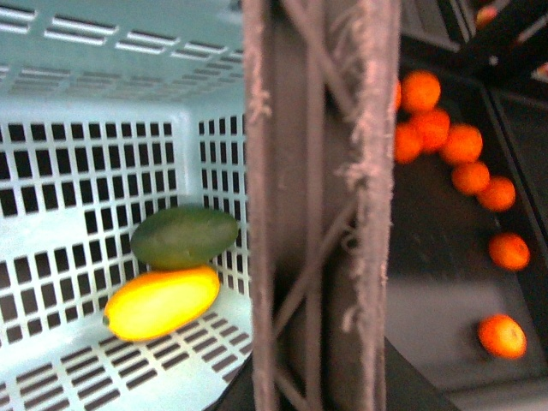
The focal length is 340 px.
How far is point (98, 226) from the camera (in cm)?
30.4
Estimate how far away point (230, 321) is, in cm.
29.9
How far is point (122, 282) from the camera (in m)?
0.315
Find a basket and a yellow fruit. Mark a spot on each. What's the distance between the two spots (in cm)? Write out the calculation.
Basket: pixel (118, 122), depth ≈ 30.3 cm
Yellow fruit: pixel (158, 301), depth ≈ 28.5 cm
Difference across the image ≈ 16.1 cm
Depth difference = 30.3 − 28.5 = 1.8 cm
Total distance = √(difference across the image² + depth difference²) = √(16.1² + 1.8²) = 16.2 cm
